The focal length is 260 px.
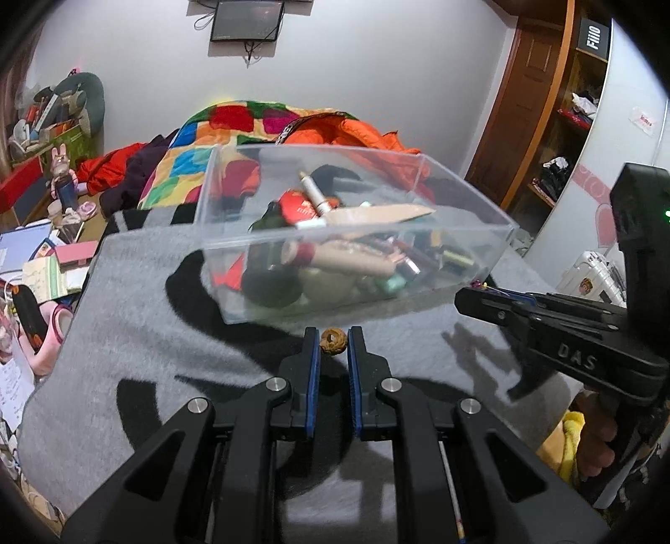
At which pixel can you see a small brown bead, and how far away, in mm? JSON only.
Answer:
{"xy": [333, 340], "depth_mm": 120}

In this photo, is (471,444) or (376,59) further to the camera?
(376,59)

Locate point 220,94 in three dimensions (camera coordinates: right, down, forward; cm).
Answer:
(-72.4, -110.7, 122.0)

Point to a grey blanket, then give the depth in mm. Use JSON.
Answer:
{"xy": [138, 334], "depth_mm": 133}

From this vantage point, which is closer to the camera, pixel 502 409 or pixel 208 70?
pixel 502 409

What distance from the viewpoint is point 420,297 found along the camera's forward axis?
0.210m

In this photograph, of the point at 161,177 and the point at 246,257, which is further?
the point at 161,177

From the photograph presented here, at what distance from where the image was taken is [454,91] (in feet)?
5.232

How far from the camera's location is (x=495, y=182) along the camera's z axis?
184.5 centimetres

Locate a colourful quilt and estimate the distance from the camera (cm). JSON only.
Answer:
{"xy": [234, 121], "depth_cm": 67.1}

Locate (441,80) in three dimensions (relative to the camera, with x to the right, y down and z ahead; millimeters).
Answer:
(837, -1505, 1502)

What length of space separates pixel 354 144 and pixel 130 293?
50.8cm

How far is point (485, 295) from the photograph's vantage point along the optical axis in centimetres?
14.3

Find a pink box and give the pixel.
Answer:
(75, 253)

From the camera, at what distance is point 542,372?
15.9cm

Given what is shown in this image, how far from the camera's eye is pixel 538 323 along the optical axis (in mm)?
88

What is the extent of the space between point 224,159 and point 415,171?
22.9 cm

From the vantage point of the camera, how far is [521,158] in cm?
152.5

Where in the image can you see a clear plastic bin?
(481,255)

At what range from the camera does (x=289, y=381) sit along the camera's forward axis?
0.267 feet

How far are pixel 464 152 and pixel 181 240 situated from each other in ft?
8.603

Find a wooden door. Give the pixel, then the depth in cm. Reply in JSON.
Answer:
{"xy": [523, 104], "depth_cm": 134.1}

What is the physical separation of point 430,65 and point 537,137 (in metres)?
1.048
